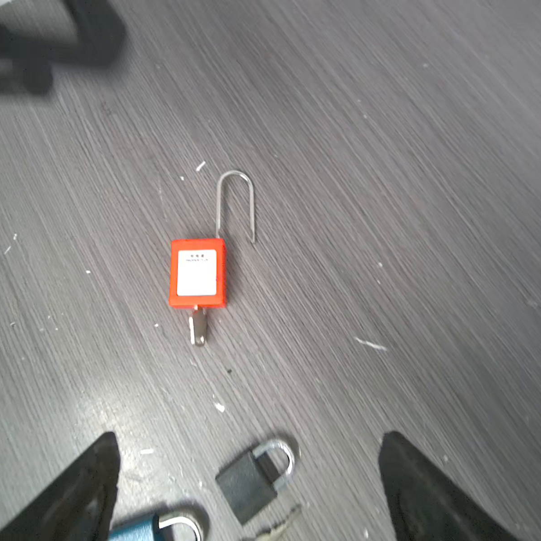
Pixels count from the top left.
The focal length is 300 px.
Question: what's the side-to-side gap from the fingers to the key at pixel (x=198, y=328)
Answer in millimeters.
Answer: left 40

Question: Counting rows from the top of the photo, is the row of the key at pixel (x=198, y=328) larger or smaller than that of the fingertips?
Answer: smaller

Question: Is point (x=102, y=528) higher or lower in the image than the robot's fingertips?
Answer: lower

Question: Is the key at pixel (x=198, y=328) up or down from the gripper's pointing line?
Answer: down

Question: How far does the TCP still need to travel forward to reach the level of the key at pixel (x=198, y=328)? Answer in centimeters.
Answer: 12.4

